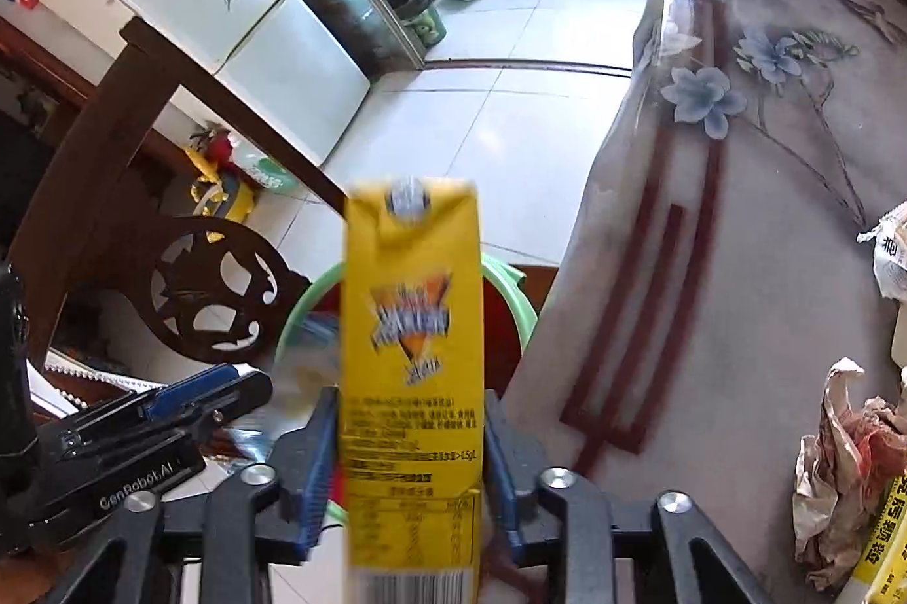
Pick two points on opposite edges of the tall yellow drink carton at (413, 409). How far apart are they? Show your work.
Real size ≈ 3.6 cm
Endpoints: (340, 408), (483, 410)
Apparent size = √((483 - 340)² + (410 - 408)²) = 143 px
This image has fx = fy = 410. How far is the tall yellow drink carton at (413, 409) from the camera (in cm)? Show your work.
Depth = focal length × real size / apparent size = 410 × 3.6 / 143 = 10.3 cm
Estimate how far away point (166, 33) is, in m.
0.907
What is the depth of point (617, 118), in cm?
23.2
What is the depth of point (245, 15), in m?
1.075
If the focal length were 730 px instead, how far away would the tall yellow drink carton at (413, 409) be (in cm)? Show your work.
Depth = focal length × real size / apparent size = 730 × 3.6 / 143 = 18.4 cm
